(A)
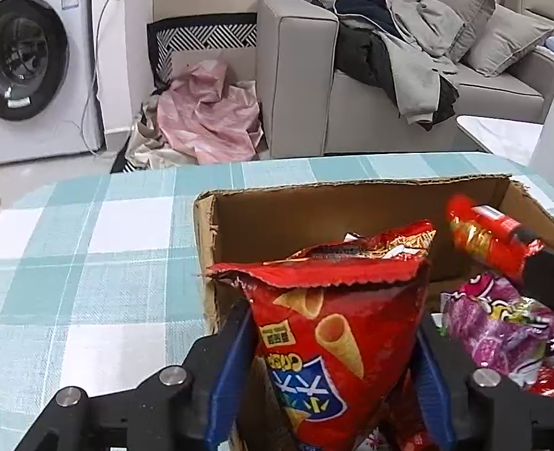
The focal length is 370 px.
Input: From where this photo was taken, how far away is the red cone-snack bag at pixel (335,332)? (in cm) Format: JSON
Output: {"result_cm": 9.3}
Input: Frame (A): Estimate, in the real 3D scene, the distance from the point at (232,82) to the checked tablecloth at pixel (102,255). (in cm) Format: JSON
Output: {"result_cm": 210.2}
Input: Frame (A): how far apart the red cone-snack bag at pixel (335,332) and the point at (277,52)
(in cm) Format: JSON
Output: {"result_cm": 150.1}
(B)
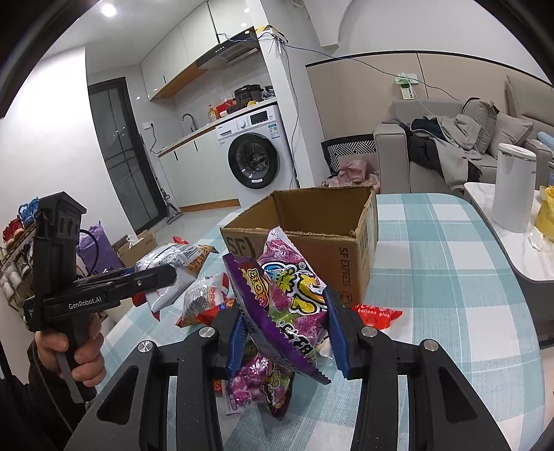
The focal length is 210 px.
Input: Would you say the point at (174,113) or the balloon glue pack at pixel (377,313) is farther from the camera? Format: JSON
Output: {"result": "point at (174,113)"}
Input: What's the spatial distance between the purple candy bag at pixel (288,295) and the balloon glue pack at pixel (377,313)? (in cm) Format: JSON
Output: {"result_cm": 16.2}
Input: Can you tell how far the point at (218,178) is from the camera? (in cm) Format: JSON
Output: {"result_cm": 232.6}
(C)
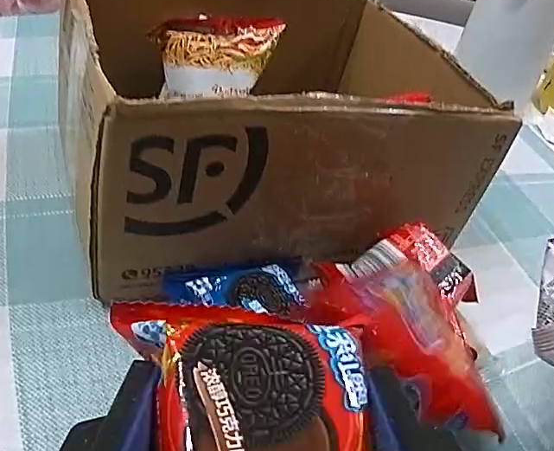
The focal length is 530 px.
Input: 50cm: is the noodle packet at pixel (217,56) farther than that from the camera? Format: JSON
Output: {"result": false}
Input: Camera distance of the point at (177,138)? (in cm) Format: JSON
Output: {"result_cm": 21.9}
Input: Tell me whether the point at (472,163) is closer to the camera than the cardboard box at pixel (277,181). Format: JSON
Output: {"result": false}
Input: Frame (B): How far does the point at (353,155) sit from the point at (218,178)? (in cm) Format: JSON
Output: {"result_cm": 154.6}
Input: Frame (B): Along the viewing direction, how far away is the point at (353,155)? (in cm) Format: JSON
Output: {"result_cm": 207.1}
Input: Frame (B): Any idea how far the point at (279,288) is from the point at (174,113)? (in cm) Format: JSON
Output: {"result_cm": 374.1}
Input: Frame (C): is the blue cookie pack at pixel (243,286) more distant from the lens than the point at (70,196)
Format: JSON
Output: {"result": false}
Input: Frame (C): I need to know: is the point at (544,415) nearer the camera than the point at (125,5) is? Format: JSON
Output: {"result": true}
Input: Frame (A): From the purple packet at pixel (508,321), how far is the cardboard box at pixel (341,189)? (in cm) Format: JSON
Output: {"result_cm": 13.0}
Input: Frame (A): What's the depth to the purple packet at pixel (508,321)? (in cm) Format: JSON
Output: {"result_cm": 14.7}
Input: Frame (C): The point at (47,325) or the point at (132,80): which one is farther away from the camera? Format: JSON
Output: {"result": "point at (132,80)"}
